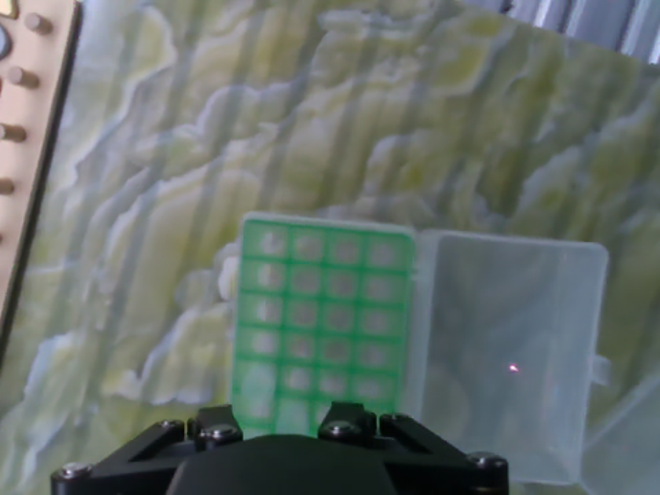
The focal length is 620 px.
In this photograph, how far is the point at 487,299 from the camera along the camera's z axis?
1.450 ft

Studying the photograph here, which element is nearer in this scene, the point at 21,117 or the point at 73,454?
the point at 21,117

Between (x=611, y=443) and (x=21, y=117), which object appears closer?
(x=21, y=117)

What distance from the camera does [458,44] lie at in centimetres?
42.4

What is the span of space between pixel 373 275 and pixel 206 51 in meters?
0.219

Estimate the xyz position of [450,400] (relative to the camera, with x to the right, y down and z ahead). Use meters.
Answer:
(0.085, 0.109, 0.449)

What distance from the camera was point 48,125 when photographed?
424 mm

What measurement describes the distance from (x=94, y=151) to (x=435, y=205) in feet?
0.796

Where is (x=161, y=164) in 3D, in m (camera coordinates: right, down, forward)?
(-0.119, -0.059, 0.432)

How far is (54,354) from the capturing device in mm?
445

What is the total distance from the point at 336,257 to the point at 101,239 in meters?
0.214

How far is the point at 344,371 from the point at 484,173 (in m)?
0.194

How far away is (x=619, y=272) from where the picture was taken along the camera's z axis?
0.440m

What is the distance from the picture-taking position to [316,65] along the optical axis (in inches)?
16.75

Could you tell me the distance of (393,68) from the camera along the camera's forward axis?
0.426m

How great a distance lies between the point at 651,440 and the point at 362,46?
33.9 centimetres

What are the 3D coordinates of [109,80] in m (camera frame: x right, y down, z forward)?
(-0.154, -0.117, 0.426)

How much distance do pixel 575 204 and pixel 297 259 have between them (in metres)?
0.228

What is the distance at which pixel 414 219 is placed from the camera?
1.430ft

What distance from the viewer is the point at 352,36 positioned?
16.68 inches
